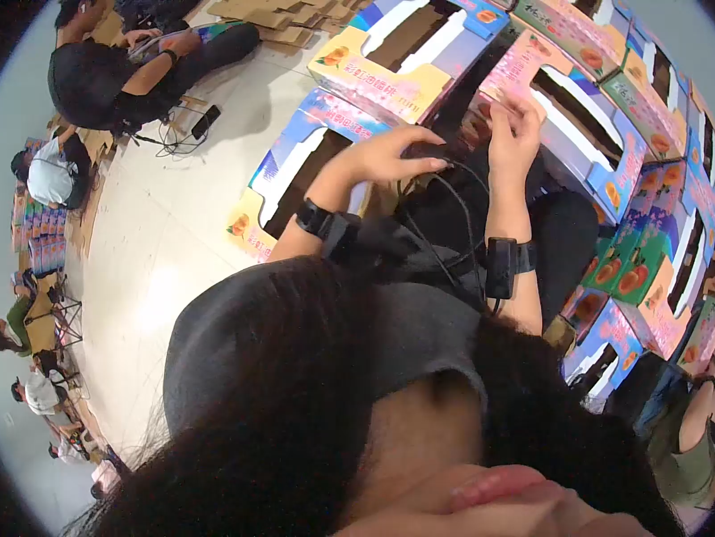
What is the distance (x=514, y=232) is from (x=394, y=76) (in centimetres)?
34.3

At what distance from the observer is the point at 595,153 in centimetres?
35.0

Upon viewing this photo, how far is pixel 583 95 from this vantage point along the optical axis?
32.6 centimetres

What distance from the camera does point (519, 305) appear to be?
0.295 m

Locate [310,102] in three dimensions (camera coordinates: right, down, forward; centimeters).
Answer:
(-10.7, -36.0, 51.2)

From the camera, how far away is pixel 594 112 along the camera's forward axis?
12.78 inches

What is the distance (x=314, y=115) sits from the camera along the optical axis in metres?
0.516

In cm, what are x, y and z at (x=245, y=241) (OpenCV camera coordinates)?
(-25.1, -5.9, 57.6)

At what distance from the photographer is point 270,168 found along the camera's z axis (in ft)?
1.816

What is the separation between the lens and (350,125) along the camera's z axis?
509 mm

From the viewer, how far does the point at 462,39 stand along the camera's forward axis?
1.196ft

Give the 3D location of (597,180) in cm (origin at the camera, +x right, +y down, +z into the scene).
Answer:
(45.9, -17.0, 35.5)

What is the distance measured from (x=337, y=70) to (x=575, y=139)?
1.551ft

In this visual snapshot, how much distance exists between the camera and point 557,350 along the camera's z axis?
41.1 cm

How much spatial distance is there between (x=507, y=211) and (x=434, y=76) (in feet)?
0.979
